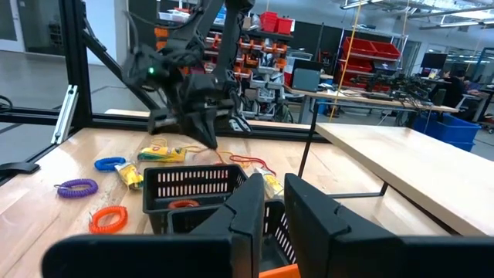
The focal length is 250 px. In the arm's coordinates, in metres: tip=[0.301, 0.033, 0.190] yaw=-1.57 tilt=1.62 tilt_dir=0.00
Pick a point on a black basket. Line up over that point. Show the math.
Black basket: at (204, 184)
Where the gripper would land: below the image
Gap right in the image ≈ -0.069 m
Gap up in the image ≈ 0.283 m
Image right, in the arm's axes = (cos(yaw), sin(yaw)) = (cos(-1.57), sin(-1.57)) = (0.001, -1.000)
Image up, in the arm's axes = (-sin(yaw), cos(yaw)) = (1.000, 0.001)
Move = gap right × image right + gap up × image up = -0.069 × (0.001, -1.000) + 0.283 × (1.000, 0.001) = (0.283, 0.069) m
Goal = tip + move = (0.301, 0.033) + (0.283, 0.069) = (0.584, 0.102) m
Distance to move = √(0.283² + 0.069²) = 0.291 m
Lined up before the move (within 0.02 m)? 0.291 ≥ 0.02, so no
